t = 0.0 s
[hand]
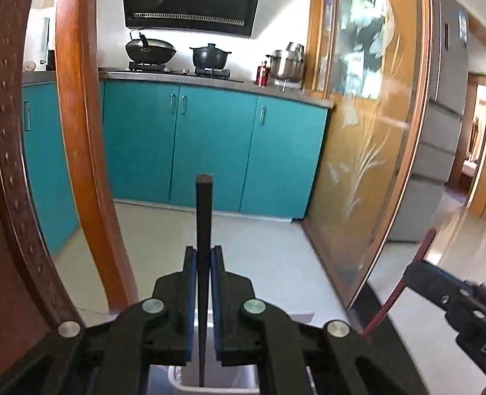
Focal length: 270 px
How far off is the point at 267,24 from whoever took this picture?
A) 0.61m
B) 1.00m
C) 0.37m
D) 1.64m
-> D) 1.64m
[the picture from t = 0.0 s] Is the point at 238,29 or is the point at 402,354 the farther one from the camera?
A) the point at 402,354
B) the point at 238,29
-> B) the point at 238,29
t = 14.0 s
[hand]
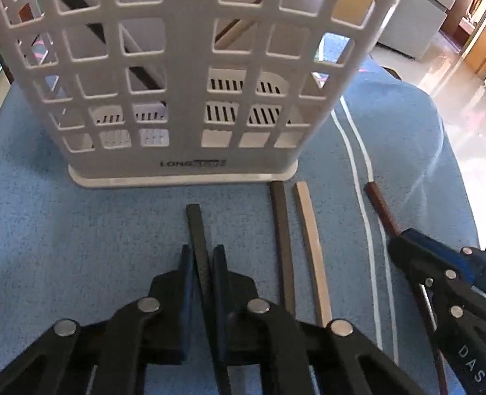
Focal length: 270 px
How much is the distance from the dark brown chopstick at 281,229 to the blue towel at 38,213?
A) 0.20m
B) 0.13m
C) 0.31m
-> B) 0.13m
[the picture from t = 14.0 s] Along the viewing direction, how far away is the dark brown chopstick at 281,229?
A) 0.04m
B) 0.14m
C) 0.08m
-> B) 0.14m
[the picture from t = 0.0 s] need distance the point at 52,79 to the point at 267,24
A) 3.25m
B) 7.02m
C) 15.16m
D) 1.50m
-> D) 1.50m
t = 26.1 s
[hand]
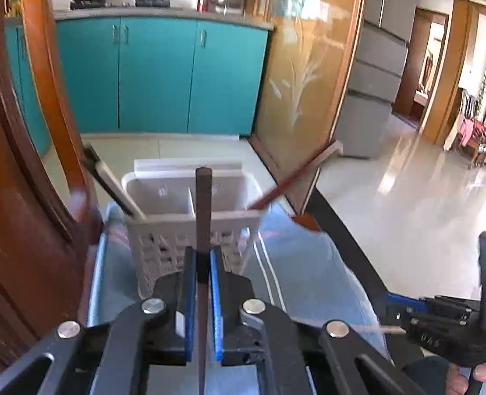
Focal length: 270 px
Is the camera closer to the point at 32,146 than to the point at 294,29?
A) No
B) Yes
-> B) Yes
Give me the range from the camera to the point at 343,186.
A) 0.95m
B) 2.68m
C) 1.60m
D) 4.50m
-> C) 1.60m
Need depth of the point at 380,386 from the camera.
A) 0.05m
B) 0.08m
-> A) 0.05m
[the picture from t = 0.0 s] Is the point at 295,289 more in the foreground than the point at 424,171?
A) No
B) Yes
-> B) Yes
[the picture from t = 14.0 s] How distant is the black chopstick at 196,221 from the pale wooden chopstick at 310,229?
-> 0.06m.
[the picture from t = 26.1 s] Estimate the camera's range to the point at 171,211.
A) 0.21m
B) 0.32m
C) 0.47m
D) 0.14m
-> B) 0.32m
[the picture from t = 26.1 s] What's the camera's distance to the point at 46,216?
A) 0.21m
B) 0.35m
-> A) 0.21m
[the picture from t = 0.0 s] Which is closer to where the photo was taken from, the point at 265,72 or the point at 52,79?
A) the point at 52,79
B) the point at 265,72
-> A) the point at 52,79
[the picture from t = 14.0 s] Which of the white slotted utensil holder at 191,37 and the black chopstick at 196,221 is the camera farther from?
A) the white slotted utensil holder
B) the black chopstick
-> B) the black chopstick
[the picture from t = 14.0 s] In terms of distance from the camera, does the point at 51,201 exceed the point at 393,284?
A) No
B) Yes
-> A) No
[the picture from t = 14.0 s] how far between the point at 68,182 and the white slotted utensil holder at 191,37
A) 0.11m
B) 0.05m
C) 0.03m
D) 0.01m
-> A) 0.11m
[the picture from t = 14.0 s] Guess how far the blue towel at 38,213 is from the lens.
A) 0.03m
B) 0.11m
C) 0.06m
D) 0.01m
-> B) 0.11m
